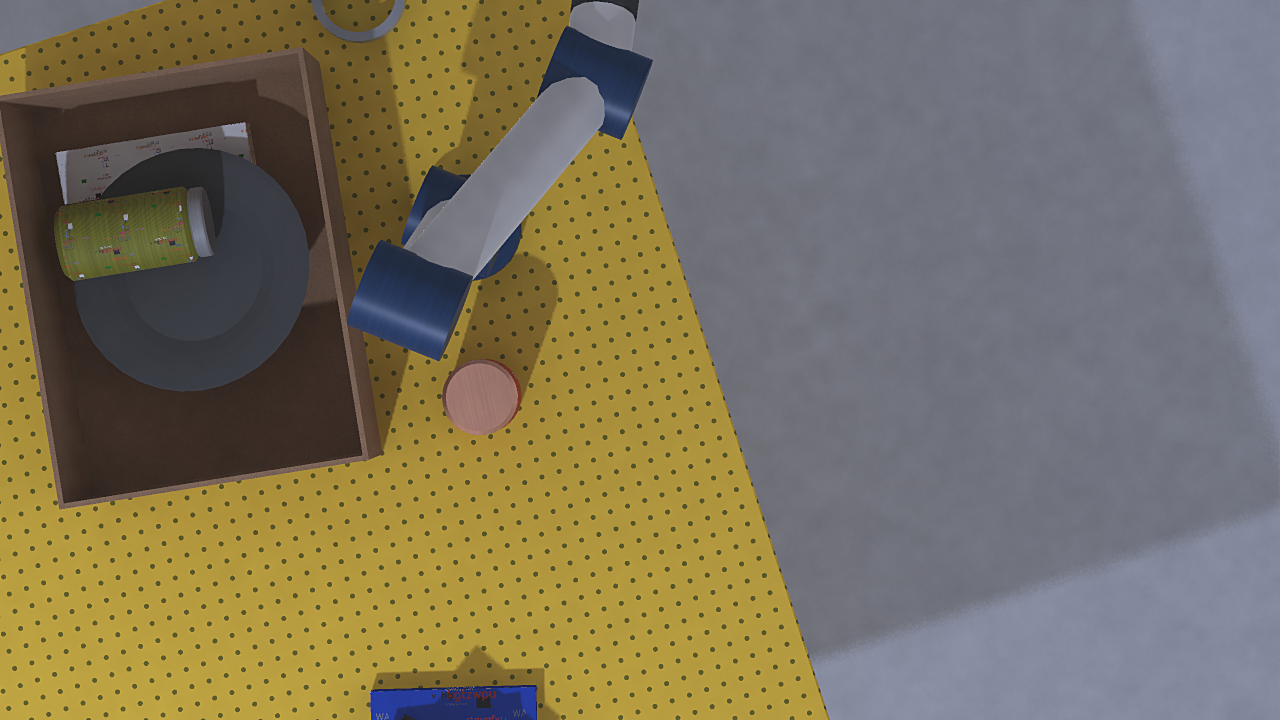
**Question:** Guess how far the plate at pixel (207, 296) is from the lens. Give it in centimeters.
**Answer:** ~328 cm

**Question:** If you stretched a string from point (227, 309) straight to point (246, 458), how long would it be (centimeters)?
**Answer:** ~16 cm

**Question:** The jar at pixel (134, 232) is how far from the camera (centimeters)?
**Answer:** ~321 cm

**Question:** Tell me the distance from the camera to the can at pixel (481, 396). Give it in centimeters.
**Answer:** ~323 cm

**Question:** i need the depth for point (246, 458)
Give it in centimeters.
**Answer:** ~333 cm

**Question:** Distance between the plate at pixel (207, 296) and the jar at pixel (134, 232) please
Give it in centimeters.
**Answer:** ~11 cm

